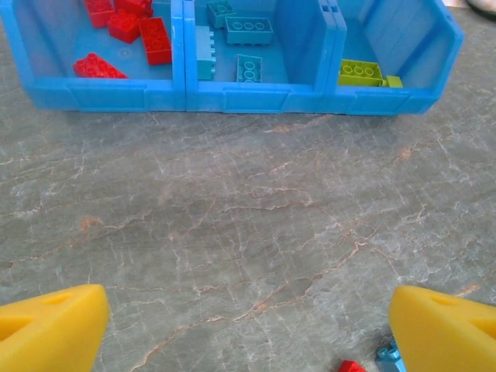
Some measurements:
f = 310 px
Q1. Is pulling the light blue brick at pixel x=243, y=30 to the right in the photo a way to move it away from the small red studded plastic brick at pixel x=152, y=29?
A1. yes

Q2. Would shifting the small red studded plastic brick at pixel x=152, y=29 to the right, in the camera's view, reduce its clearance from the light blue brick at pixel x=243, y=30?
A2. yes

